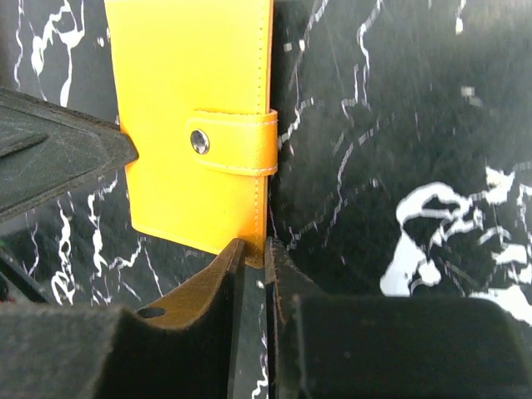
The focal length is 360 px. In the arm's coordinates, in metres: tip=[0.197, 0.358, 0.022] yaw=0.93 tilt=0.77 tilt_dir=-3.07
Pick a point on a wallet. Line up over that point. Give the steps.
Wallet: pixel (192, 45)
Spot straight below the gripper: (253, 246)
Error right in the image: about -0.019 m
Error up in the image: about 0.077 m
Image right, in the arm's axes = (cos(yaw), sin(yaw)) = (cos(0.93), sin(0.93)) = (0.598, 0.802)
Image up, in the arm's axes = (-sin(yaw), cos(yaw)) = (-0.802, 0.598)
Move = error right * image right + error up * image up = -0.019 * (0.598, 0.802) + 0.077 * (-0.802, 0.598) = (-0.073, 0.031) m
Target = tip + move = (0.197, 0.358) + (-0.073, 0.031) = (0.124, 0.389) m
Length of the move = sqrt((-0.073)^2 + 0.031^2) = 0.079 m
Lined up before the move (within 0.02 m)? 0.079 >= 0.02, so no
